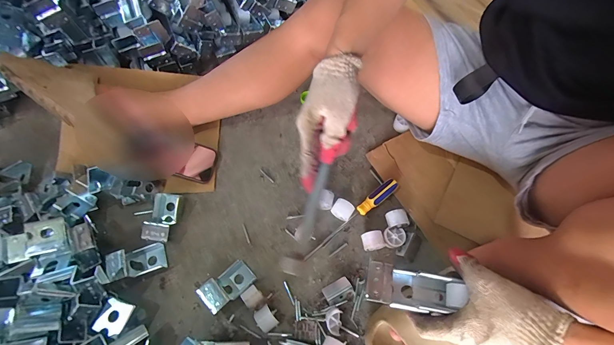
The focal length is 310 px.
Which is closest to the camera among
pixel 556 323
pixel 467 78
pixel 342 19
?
pixel 556 323

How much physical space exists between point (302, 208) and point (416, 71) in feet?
0.998

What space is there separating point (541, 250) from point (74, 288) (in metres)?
0.594

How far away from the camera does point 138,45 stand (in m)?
0.636

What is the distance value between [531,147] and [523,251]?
0.430 feet

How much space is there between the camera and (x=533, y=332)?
28.4 centimetres

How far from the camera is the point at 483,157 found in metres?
0.492

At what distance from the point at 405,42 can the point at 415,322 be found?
0.406 meters

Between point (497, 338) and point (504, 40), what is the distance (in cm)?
35.2

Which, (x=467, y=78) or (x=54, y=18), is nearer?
(x=467, y=78)

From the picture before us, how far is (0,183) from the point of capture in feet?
1.885

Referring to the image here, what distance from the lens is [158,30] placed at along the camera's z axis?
1.995 ft

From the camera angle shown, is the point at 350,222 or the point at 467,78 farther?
the point at 350,222

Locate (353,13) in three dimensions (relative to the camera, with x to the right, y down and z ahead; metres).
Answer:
(0.057, -0.193, 0.374)

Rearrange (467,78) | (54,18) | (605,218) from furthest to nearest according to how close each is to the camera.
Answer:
(54,18) > (467,78) > (605,218)

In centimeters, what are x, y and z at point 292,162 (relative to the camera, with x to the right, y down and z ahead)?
(-2.8, -2.0, 59.3)

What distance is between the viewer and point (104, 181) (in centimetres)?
53.8

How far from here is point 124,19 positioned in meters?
0.605

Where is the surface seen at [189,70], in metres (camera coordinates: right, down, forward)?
(-0.256, -0.222, 0.674)

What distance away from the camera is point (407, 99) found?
54.1cm

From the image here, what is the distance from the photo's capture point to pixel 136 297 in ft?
1.613

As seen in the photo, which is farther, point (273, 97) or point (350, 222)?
point (273, 97)

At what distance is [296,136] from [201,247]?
0.896 ft
